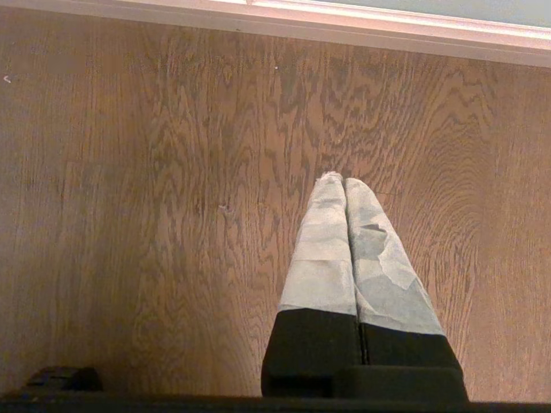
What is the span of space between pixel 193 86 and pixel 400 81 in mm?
306

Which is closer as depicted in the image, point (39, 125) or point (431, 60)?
point (431, 60)

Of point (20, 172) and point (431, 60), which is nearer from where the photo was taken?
point (431, 60)

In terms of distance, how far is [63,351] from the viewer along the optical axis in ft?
1.903

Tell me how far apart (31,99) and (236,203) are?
337 mm

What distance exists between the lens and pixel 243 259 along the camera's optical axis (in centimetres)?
55.7

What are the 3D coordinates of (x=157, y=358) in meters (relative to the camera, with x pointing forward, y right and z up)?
(0.570, -0.177, -0.230)

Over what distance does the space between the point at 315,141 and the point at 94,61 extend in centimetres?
34.6

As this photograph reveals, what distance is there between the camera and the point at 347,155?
542mm

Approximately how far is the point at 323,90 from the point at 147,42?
26.8 centimetres

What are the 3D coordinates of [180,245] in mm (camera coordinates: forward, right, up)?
(563, -140, -58)

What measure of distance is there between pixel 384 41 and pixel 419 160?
0.179 m

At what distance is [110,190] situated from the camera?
1.863 feet

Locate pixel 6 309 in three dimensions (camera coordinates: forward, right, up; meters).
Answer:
(0.584, -0.402, -0.155)

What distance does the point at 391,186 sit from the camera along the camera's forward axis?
0.539 m

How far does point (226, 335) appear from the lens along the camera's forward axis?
0.562m

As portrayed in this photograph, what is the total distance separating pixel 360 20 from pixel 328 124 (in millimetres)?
144

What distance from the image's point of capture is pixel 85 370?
0.571 m

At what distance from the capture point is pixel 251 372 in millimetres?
561

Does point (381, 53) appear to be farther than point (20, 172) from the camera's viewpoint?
No

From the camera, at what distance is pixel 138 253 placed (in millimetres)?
568
